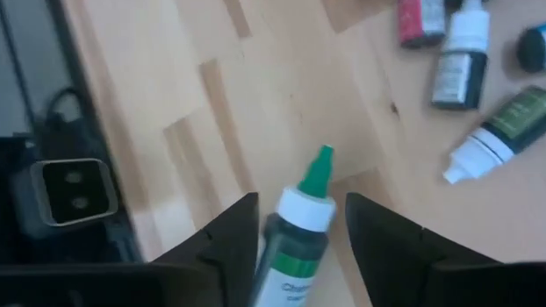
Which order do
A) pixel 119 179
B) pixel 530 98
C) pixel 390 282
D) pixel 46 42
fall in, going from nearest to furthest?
pixel 390 282
pixel 530 98
pixel 119 179
pixel 46 42

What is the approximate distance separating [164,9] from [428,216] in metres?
0.209

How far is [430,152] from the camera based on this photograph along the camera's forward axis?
139 mm

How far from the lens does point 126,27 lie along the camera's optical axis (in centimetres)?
21.1

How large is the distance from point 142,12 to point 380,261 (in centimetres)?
22.0

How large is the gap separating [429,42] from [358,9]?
4.2cm

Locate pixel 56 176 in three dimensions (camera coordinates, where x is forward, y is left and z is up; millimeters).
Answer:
(181, 137, -15)

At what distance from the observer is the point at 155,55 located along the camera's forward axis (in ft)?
0.660

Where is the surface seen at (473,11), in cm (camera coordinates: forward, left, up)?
(11.7, -8.3, 5.9)

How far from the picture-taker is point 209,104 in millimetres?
186

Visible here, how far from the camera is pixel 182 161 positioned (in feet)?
0.641

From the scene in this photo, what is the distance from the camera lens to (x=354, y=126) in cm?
15.2

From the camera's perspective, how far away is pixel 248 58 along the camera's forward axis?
6.85 inches

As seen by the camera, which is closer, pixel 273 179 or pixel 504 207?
pixel 504 207

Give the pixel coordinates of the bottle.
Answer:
(296, 236)

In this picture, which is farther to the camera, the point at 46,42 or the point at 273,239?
the point at 46,42

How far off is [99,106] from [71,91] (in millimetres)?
33

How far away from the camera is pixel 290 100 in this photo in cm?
16.5
